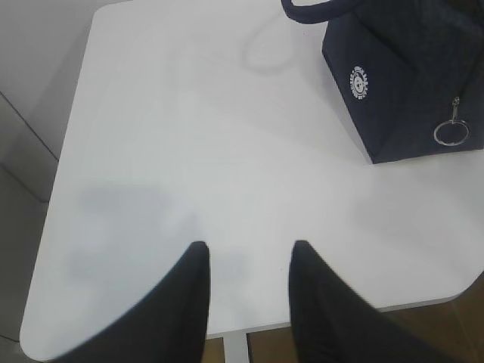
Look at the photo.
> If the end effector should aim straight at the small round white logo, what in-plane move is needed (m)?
0.113 m right / 0.024 m up
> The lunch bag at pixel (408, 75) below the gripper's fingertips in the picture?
no
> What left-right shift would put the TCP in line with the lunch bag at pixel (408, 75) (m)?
0.130 m right
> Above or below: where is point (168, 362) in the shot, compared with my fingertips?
below
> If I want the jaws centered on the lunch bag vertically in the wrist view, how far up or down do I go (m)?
0.038 m up
